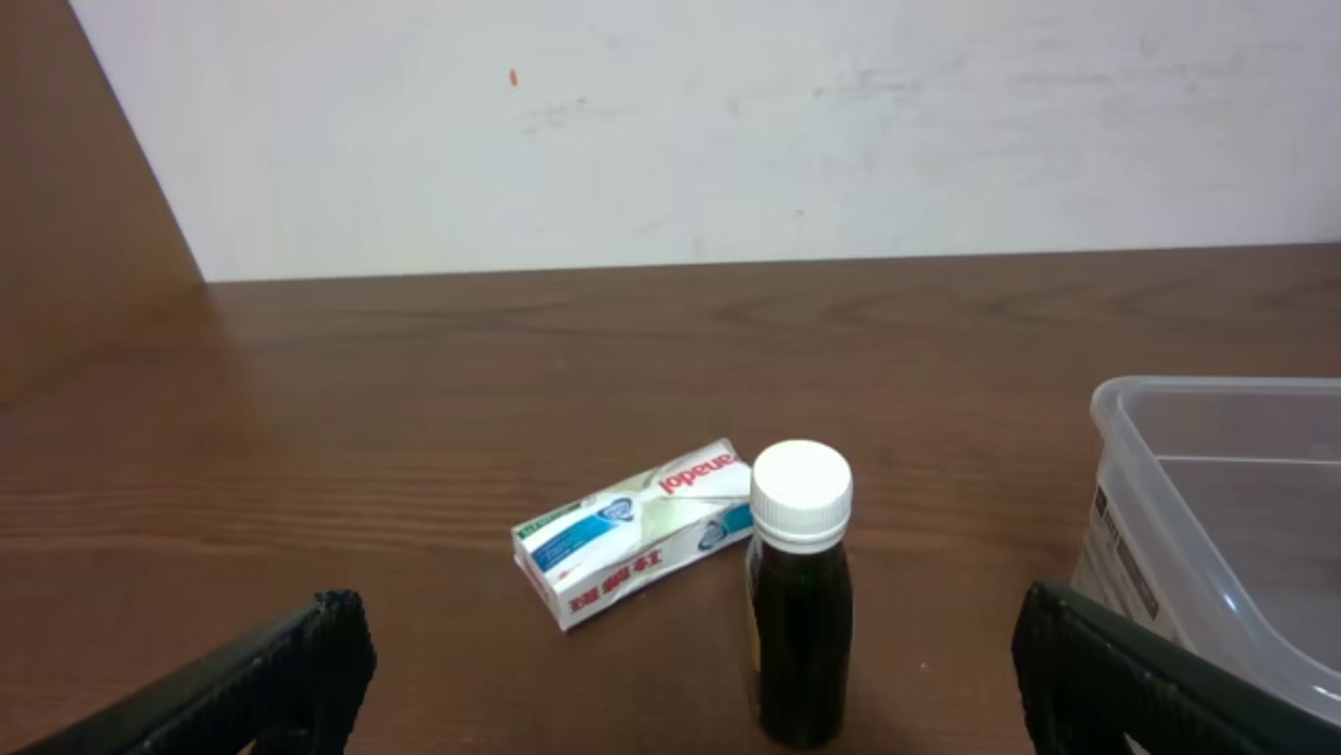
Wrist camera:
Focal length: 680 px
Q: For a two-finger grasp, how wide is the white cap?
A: About 28 millimetres, judging by the image.
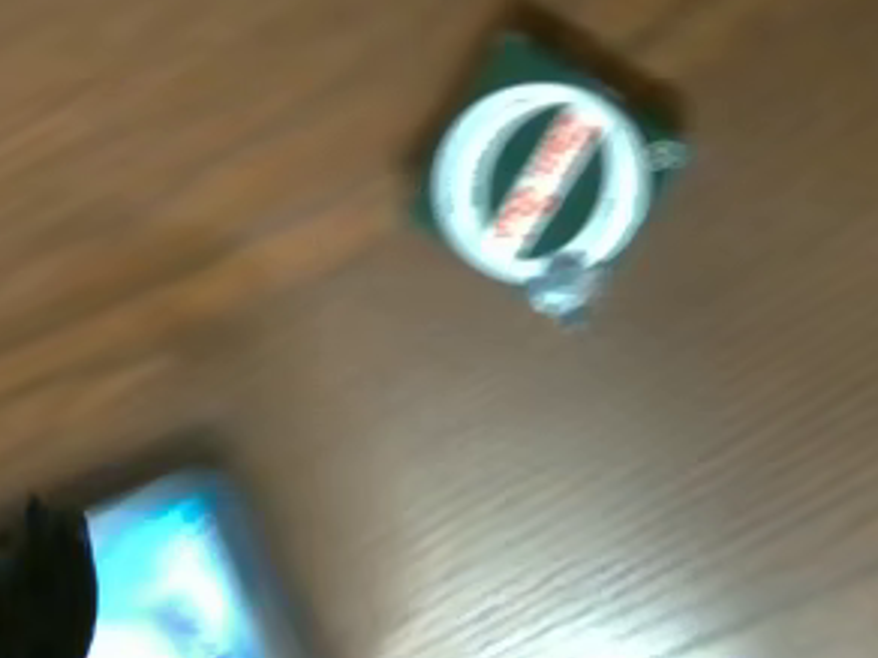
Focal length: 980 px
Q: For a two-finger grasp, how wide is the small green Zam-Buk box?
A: About 63 millimetres, judging by the image.
